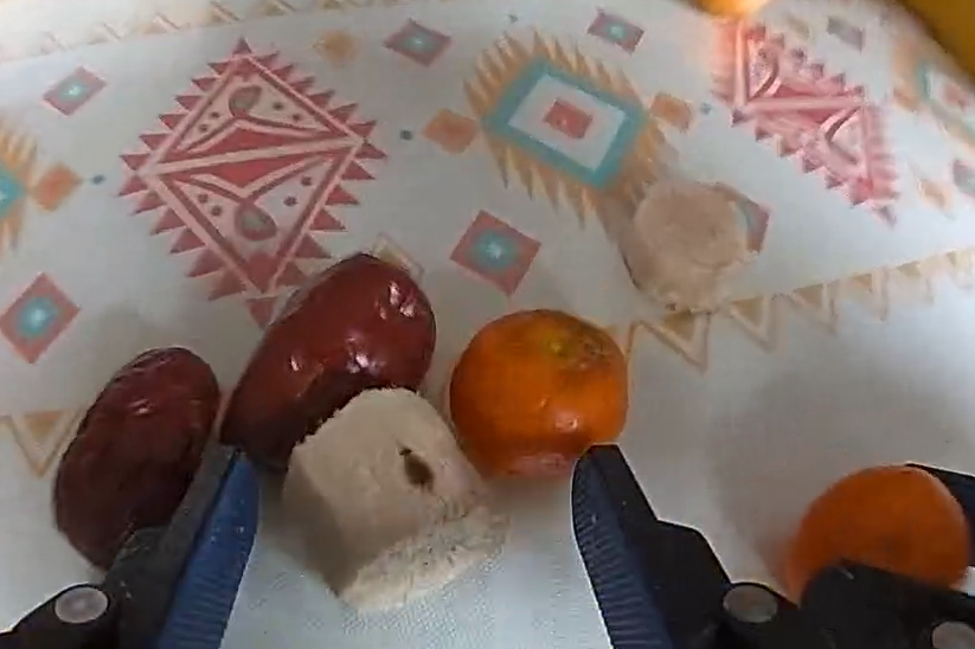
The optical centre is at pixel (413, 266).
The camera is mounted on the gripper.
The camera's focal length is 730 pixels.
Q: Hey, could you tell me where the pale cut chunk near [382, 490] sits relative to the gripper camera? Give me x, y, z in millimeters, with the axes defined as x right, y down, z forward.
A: (-5, 33, 106)
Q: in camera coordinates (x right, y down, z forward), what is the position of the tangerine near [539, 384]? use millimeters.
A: (21, 20, 124)
